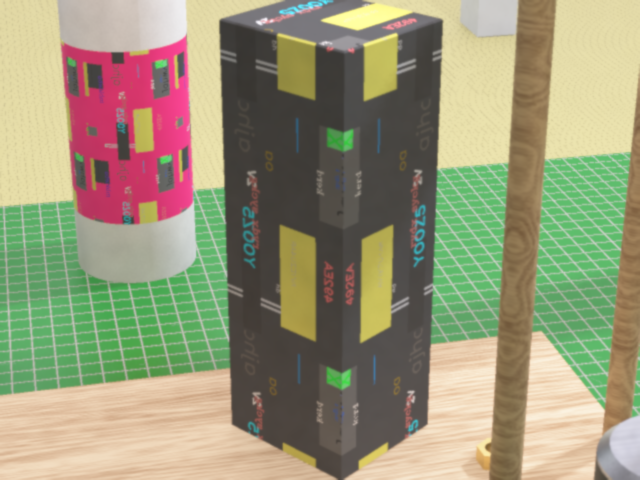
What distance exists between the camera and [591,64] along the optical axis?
3.398 m

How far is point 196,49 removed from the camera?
11.521 ft

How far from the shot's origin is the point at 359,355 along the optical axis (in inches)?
25.40

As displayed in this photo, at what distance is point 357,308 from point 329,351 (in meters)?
0.025

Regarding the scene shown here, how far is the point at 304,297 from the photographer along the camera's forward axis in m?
0.640

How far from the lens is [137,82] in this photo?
31.88 inches

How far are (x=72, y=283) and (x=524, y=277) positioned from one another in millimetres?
409

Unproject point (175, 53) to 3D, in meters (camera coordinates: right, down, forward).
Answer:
(-0.086, -0.111, 0.820)

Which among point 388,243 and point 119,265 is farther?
point 119,265

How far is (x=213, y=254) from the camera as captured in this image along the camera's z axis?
0.901 m

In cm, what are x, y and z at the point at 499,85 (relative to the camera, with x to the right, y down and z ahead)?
(42.3, -36.4, 325.1)

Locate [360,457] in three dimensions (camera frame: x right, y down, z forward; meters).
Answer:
(0.020, 0.106, 0.671)

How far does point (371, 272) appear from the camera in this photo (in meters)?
0.633

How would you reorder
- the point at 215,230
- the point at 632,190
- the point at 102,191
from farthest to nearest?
the point at 215,230 > the point at 102,191 > the point at 632,190

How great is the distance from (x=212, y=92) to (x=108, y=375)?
248.4 cm

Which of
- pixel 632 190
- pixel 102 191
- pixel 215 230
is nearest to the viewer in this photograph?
pixel 632 190

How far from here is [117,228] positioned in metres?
0.848

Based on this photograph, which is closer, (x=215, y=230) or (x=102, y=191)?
(x=102, y=191)

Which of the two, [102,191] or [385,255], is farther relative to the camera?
[102,191]

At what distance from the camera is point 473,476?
669 mm

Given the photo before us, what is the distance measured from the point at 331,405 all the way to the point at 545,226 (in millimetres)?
337

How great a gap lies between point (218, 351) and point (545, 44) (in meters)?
0.352

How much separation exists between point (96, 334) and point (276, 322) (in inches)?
7.13
